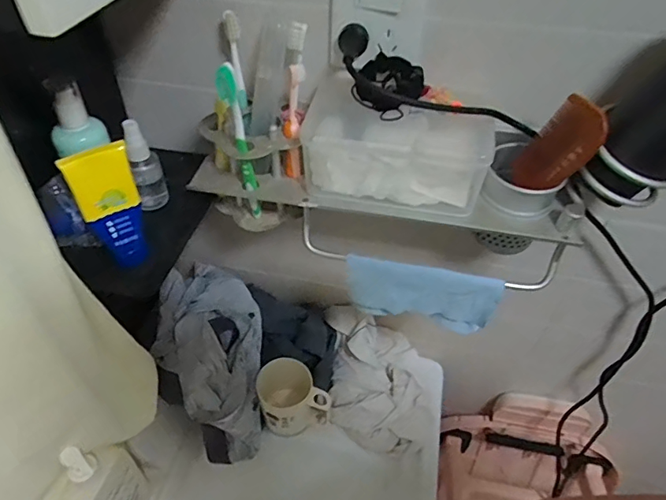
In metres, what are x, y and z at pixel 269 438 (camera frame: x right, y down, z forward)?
(-0.097, 0.287, 0.729)

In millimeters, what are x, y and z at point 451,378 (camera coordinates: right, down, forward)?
(211, 230, 867)

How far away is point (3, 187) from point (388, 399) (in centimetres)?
55.5

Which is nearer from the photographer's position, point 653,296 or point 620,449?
point 653,296

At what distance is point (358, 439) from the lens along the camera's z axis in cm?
72.5

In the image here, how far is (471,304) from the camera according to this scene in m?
0.516

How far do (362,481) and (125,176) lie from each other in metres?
0.559

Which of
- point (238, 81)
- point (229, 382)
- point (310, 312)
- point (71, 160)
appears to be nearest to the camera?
point (71, 160)

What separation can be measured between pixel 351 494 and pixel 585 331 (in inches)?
16.44

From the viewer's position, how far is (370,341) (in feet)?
2.462

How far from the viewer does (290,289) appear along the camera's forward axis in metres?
0.760

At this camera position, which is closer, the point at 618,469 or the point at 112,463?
the point at 112,463

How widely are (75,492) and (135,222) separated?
0.315 metres

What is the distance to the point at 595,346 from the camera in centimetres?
69.9

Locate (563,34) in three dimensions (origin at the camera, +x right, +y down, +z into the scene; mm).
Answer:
(212, -198, 448)

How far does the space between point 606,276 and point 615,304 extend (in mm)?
55

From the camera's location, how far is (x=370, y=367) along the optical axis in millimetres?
734

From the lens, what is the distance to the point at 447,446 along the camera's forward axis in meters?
0.890

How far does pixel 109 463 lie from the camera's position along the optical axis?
55.1 centimetres

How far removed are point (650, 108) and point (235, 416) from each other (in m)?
0.617

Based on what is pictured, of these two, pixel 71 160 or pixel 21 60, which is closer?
pixel 71 160

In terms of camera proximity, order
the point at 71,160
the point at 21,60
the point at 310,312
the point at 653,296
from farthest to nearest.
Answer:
the point at 310,312 > the point at 653,296 > the point at 21,60 > the point at 71,160

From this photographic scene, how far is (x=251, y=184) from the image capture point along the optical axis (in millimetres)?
495
